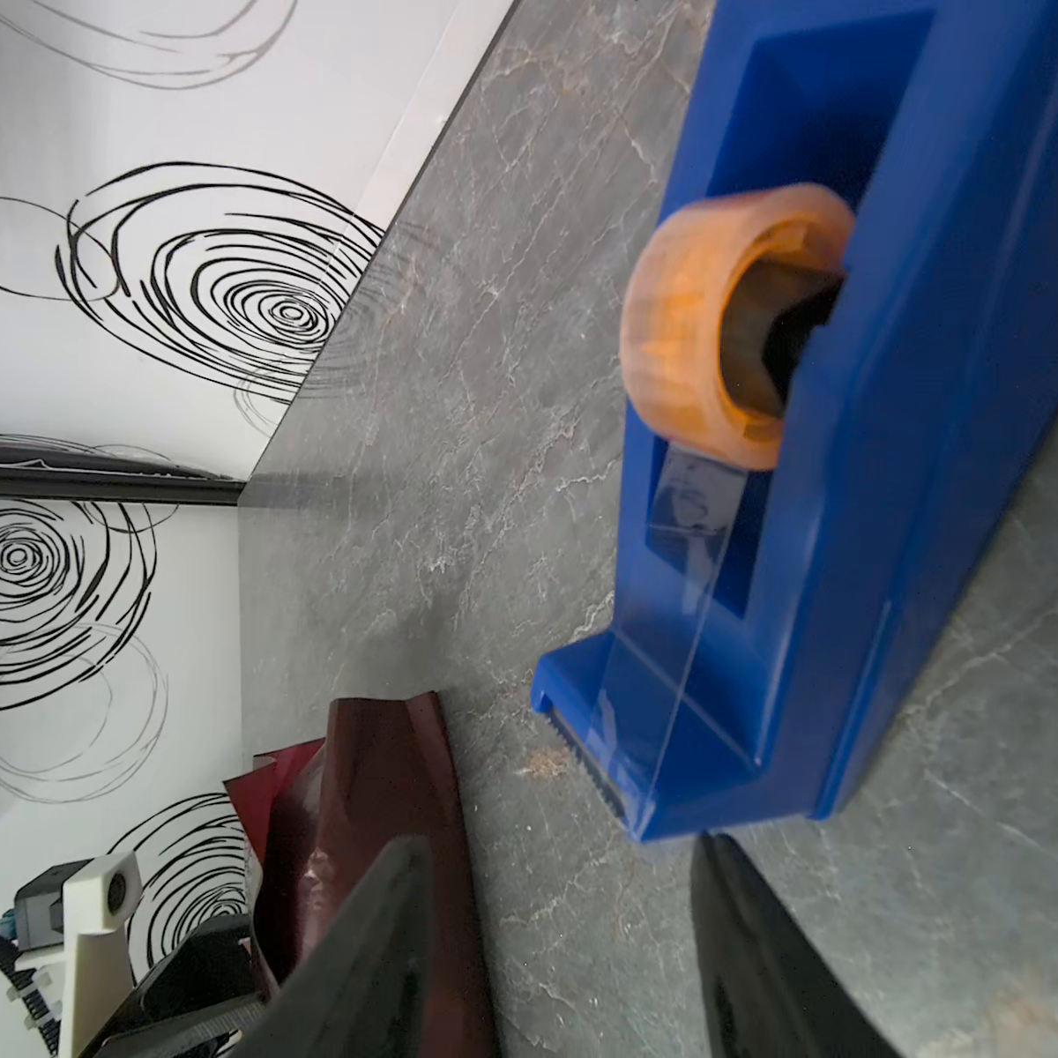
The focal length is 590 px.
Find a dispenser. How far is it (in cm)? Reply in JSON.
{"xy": [921, 459], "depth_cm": 9.8}
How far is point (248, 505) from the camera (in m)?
0.79
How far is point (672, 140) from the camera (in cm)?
20.3
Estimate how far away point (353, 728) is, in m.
0.27
